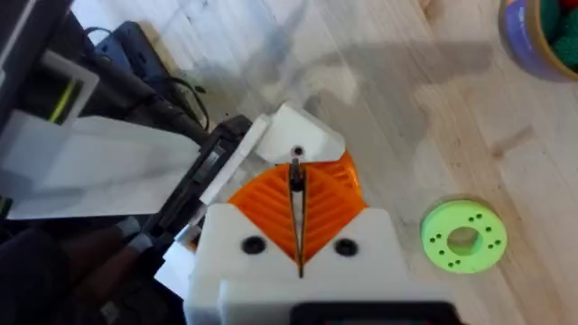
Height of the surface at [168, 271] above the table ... 7.4 inches
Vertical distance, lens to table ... 15.1 inches
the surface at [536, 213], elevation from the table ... 0.0 inches
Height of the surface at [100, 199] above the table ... 9.4 inches
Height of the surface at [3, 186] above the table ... 11.0 inches
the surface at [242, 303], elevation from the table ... 13.0 inches
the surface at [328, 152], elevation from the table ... 6.8 inches
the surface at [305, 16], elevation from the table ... 0.0 inches
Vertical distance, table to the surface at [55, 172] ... 10.3 inches
